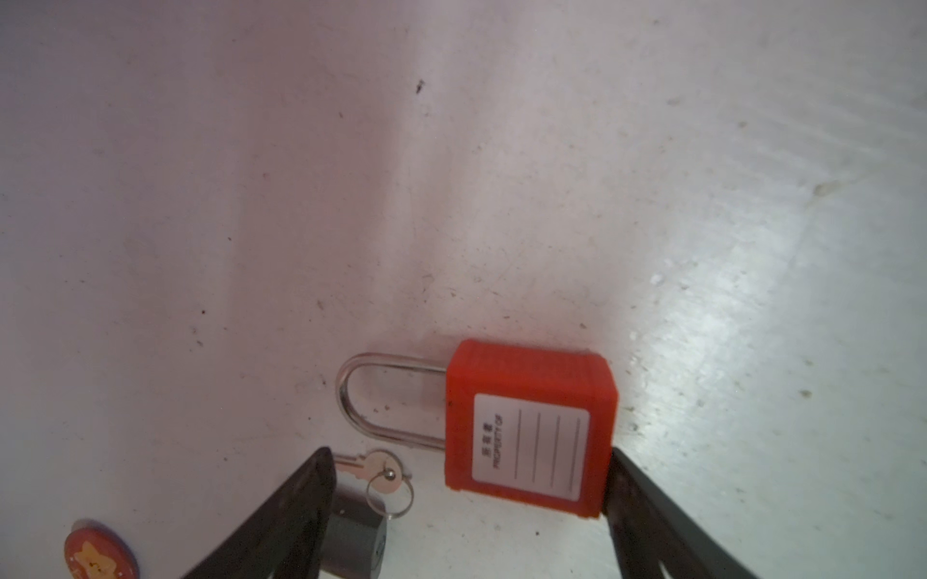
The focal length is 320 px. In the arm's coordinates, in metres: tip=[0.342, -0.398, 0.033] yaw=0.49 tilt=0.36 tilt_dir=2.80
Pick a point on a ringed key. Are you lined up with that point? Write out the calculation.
Ringed key: at (381, 470)
Spot straight below the gripper: (463, 471)
Error right in the picture ~ -0.039 m
Error up in the picture ~ -0.026 m
Picture right, in the arm's axes = (cos(yaw), sin(yaw)) = (cos(0.49), sin(0.49)) = (0.882, 0.471)
Picture up, in the arm's axes = (-sin(yaw), cos(yaw)) = (-0.471, 0.882)
Move = error right * picture right + error up * picture up = -0.039 * (0.882, 0.471) + (-0.026) * (-0.471, 0.882) = (-0.022, -0.041) m
Goal = tip + move = (0.342, -0.398) + (-0.022, -0.041) = (0.320, -0.439) m
Distance to move = sqrt((-0.022)**2 + (-0.041)**2) = 0.047 m
Lined up (within 0.02 m)? 0.047 >= 0.02, so no
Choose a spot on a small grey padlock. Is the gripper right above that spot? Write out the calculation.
Small grey padlock: at (351, 542)
Spot straight below the gripper: (463, 471)
Error right in the picture ~ -0.048 m
Error up in the picture ~ -0.049 m
Picture right, in the arm's axes = (cos(yaw), sin(yaw)) = (cos(0.49), sin(0.49)) = (0.882, 0.471)
Picture up, in the arm's axes = (-sin(yaw), cos(yaw)) = (-0.471, 0.882)
Move = error right * picture right + error up * picture up = -0.048 * (0.882, 0.471) + (-0.049) * (-0.471, 0.882) = (-0.019, -0.066) m
Goal = tip + move = (0.342, -0.398) + (-0.019, -0.066) = (0.323, -0.464) m
Distance to move = sqrt((-0.019)**2 + (-0.066)**2) = 0.069 m
Lined up (within 0.02 m)? 0.069 >= 0.02, so no
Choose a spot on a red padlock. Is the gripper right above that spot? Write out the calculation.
Red padlock: at (532, 426)
Spot straight below the gripper: (463, 471)
Error right in the picture ~ 0.019 m
Error up in the picture ~ 0.017 m
Picture right, in the arm's axes = (cos(yaw), sin(yaw)) = (cos(0.49), sin(0.49)) = (0.882, 0.471)
Picture up, in the arm's axes = (-sin(yaw), cos(yaw)) = (-0.471, 0.882)
Move = error right * picture right + error up * picture up = 0.019 * (0.882, 0.471) + 0.017 * (-0.471, 0.882) = (0.009, 0.024) m
Goal = tip + move = (0.342, -0.398) + (0.009, 0.024) = (0.351, -0.374) m
Distance to move = sqrt(0.009**2 + 0.024**2) = 0.026 m
Lined up (within 0.02 m)? 0.026 >= 0.02, so no
